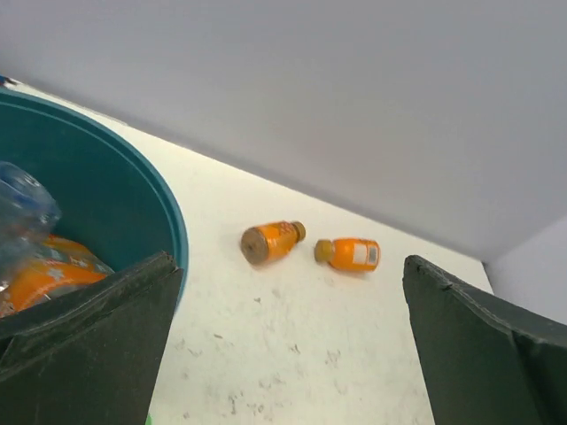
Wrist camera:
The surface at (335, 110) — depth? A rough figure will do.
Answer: ~0.68 m
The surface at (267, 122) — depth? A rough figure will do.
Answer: ~0.70 m
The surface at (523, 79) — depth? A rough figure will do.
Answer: ~0.62 m
